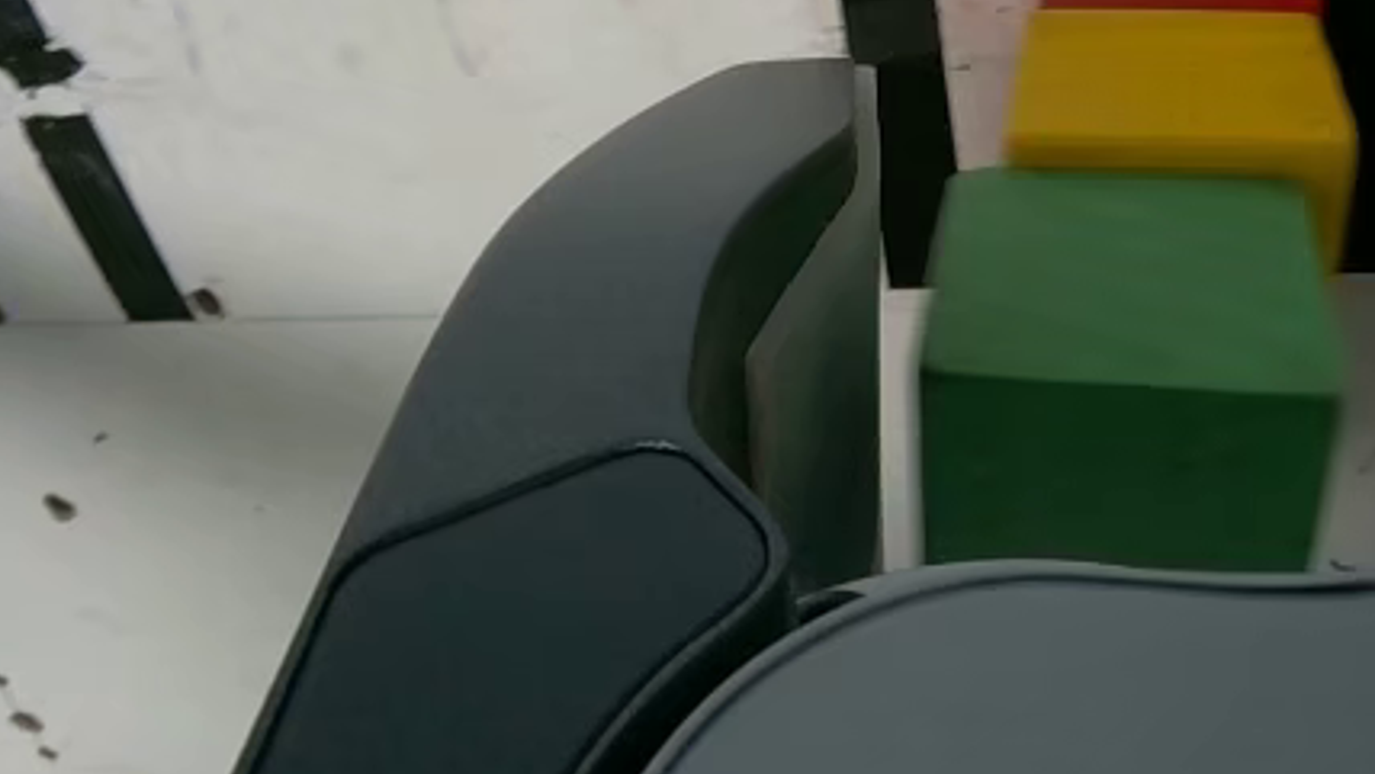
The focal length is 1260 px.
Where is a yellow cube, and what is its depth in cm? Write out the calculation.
Position in the image: (1087, 72)
Edge pixels: (1017, 87), (1353, 147)
Apparent size = √((1353 − 1017)² + (147 − 87)²) = 341 px
True size ≈ 3.9 cm
Depth = focal length × true size / apparent size = 1260 × 3.9 / 341 = 14.4 cm
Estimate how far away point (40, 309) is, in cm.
30.4
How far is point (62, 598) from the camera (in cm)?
36.6
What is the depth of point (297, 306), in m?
0.290
